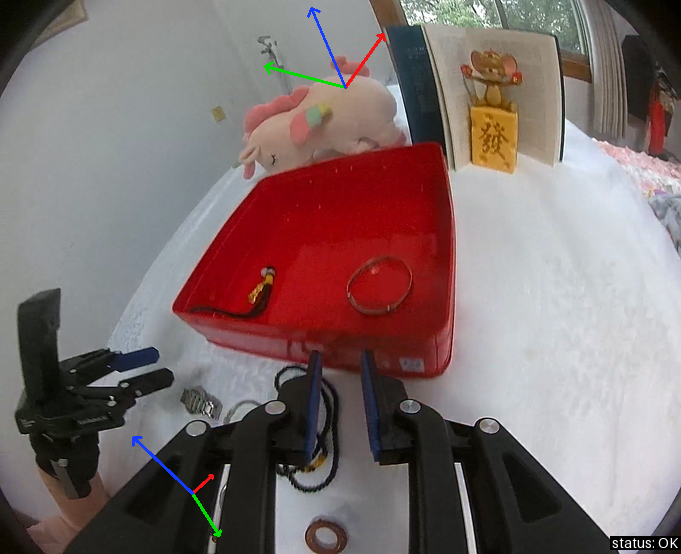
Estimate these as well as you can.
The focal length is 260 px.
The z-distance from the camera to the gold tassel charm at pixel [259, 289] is 28.7 centimetres.
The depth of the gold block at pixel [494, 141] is 26.1 centimetres.
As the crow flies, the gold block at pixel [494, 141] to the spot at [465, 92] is 7.7 centimetres.
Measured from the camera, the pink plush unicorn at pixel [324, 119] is 35.3 centimetres away.
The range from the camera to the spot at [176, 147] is 100.4 centimetres.
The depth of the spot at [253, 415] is 7.2 centimetres.
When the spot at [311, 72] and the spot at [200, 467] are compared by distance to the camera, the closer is the spot at [200, 467].
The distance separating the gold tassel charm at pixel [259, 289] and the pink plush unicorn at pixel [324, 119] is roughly 28.6 centimetres.
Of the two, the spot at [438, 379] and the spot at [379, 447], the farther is the spot at [438, 379].
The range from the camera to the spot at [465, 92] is 24.2 centimetres.
